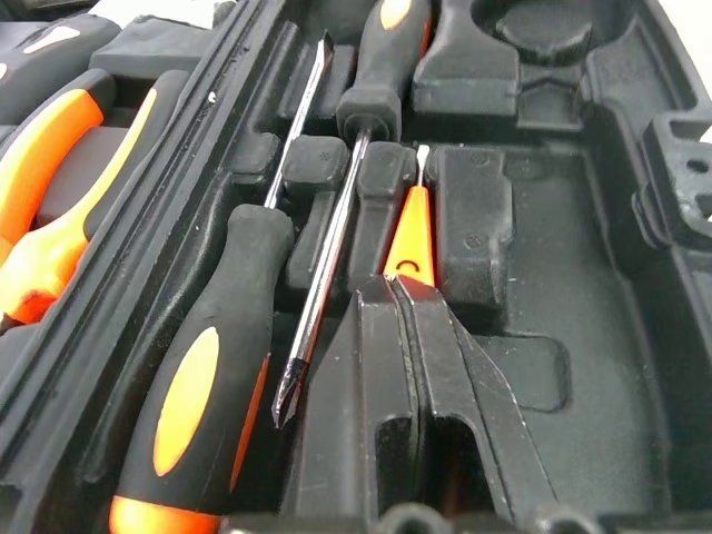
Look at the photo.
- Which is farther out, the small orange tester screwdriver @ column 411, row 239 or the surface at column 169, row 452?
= small orange tester screwdriver @ column 411, row 239
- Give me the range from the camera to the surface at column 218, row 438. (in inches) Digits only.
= 3.4
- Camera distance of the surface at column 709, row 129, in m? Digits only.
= 0.118
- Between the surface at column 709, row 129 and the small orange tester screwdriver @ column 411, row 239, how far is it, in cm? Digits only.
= 8.8
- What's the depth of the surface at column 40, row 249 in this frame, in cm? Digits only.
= 11.5
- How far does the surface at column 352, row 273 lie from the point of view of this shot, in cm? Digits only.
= 10.9
